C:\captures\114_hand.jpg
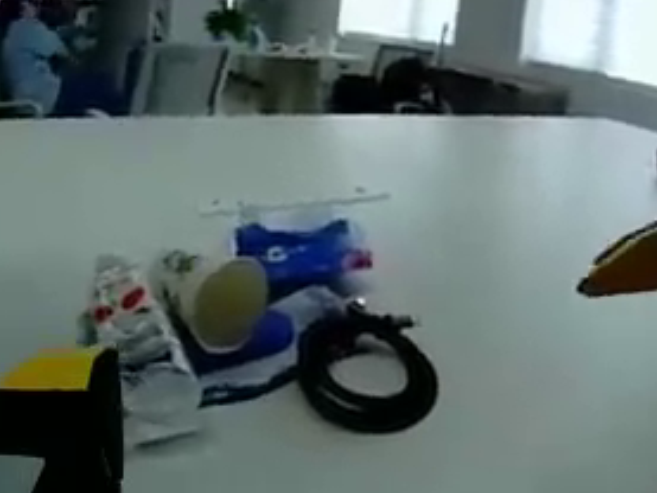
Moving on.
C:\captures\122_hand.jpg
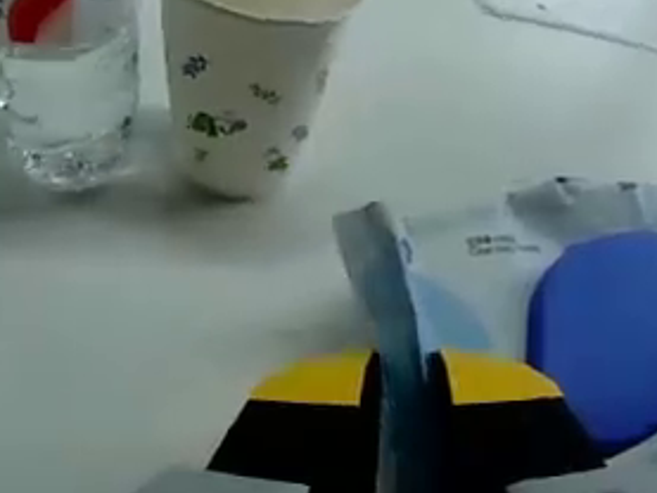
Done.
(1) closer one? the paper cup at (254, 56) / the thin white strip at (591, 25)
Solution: paper cup
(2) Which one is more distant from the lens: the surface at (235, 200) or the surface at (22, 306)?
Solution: surface at (235, 200)
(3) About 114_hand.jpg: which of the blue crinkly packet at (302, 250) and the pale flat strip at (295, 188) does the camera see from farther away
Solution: pale flat strip
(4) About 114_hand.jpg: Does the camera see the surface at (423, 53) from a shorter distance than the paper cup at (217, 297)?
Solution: Nope
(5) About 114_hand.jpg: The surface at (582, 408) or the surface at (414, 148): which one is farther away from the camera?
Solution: surface at (414, 148)
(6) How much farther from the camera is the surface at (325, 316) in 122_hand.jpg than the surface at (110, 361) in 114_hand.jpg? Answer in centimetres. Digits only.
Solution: 5.4
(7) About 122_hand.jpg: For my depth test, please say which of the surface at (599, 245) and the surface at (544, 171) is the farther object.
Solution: surface at (544, 171)
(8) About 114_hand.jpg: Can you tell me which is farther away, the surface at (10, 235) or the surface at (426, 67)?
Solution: surface at (426, 67)
